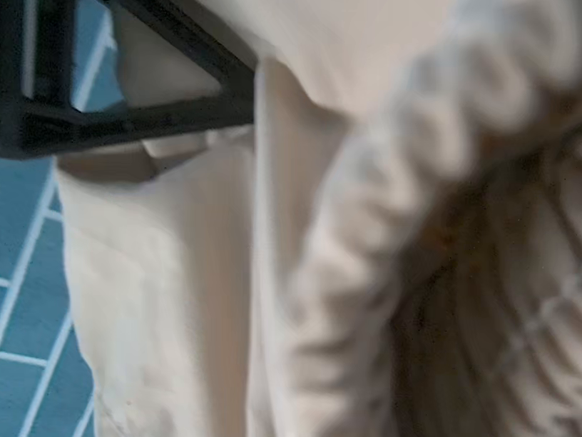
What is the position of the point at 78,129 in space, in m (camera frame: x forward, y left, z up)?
(0.154, 0.055, 0.021)

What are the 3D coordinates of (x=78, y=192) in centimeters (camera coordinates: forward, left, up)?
(19.6, 7.2, 0.6)

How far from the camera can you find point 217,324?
15.3 cm

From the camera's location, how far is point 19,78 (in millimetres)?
135

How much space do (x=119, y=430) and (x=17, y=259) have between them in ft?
0.884

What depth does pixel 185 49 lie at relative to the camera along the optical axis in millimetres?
162

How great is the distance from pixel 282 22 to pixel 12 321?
38.6 cm

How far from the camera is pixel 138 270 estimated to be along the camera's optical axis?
0.584 ft

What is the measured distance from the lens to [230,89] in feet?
0.531

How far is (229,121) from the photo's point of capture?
0.529 feet

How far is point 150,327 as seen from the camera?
174mm

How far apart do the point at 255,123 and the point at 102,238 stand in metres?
0.073

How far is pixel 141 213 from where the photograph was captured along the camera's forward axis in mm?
174

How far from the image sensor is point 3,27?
13.2cm

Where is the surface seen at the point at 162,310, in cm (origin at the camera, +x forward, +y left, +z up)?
(16.8, 4.0, -3.0)

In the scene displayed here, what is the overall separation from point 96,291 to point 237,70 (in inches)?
3.80
